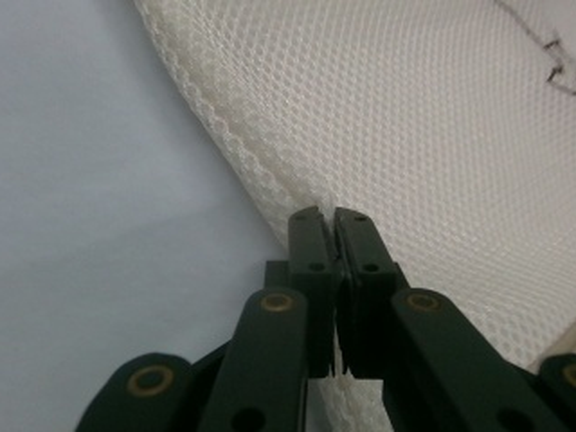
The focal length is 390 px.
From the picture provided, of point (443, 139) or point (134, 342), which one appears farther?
point (443, 139)

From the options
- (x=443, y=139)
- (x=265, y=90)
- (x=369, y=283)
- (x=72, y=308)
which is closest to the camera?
(x=369, y=283)

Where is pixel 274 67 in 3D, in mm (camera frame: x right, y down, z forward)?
(-5, -51, 134)

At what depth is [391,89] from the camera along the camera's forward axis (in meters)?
0.165

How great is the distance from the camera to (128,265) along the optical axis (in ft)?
0.346

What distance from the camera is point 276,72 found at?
0.134 meters

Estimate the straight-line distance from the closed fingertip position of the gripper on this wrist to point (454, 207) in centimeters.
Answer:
7.7

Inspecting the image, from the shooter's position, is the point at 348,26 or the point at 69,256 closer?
the point at 69,256

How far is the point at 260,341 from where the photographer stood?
61mm

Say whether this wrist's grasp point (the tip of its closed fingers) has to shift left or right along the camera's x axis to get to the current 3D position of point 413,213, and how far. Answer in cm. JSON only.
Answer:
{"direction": "right", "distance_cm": 3.7}

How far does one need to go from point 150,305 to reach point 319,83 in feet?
0.315

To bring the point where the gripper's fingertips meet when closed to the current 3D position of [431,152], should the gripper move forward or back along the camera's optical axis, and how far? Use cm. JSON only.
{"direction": "forward", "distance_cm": 5.1}

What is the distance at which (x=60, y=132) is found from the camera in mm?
109

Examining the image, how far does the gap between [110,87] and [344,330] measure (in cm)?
9.7

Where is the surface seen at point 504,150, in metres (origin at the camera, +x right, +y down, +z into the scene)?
(0.103, -0.031, 0.185)

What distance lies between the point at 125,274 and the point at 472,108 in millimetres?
166

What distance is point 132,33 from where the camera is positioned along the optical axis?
0.108 metres

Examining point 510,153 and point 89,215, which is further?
point 510,153

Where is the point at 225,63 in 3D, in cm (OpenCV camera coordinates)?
(-1.9, -4.6, 11.9)

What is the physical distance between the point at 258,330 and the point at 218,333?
0.167 ft

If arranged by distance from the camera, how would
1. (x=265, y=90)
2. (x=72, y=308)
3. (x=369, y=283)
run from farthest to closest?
(x=265, y=90), (x=72, y=308), (x=369, y=283)

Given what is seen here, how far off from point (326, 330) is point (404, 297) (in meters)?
0.017

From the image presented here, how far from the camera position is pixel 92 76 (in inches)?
4.59

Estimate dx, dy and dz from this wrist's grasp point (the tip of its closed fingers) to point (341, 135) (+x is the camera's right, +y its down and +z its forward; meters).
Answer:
(0.009, -0.036, 0.028)

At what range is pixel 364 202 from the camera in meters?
0.137

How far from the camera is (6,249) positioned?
9.6cm

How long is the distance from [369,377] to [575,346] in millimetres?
145
